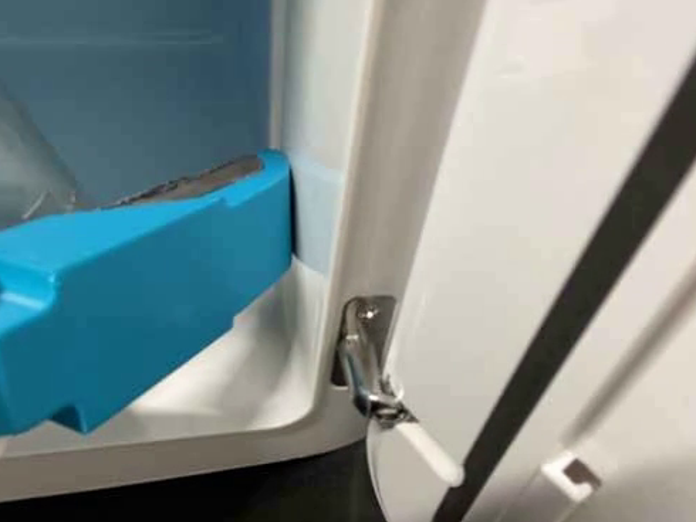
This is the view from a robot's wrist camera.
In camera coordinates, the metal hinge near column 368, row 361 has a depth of 14.1 centimeters.
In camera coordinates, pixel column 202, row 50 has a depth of 30.4 centimeters.
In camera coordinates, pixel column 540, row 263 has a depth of 9.0 centimeters.
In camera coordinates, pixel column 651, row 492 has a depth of 9.5 centimeters.
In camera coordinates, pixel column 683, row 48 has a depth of 6.5 centimeters.
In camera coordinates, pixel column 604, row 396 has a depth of 9.4 centimeters.
